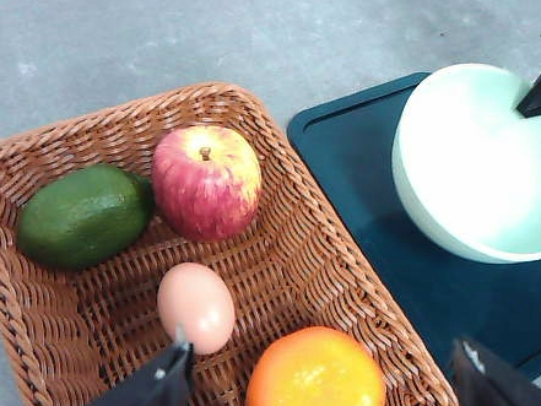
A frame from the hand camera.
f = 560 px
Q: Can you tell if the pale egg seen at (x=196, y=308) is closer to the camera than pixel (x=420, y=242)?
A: yes
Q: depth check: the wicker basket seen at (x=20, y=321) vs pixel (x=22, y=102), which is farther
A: Pixel (x=22, y=102), it's more distant.
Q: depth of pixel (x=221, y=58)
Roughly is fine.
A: About 52 centimetres.
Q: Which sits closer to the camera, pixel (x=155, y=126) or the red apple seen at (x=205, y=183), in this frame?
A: Should be the red apple seen at (x=205, y=183).
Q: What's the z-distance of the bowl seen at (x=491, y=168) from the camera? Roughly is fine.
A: It's 42 centimetres away.
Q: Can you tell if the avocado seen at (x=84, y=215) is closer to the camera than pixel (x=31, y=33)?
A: yes
